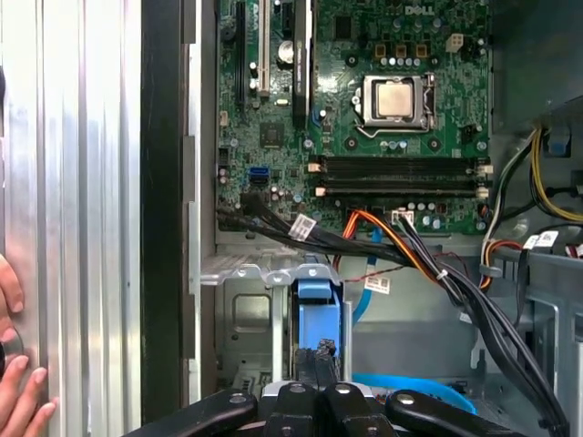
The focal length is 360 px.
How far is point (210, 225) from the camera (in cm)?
30.6
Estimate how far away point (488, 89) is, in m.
0.33
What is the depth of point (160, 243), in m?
0.17
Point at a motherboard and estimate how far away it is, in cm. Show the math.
Location: (352, 100)
Edges: (219, 116), (488, 116)
Apparent size = 488 − 219 = 269 px
Actual size ≈ 24.2 cm
Distance from the camera = focal length × actual size / apparent size = 360 × 24.2 / 269 = 32.4 cm
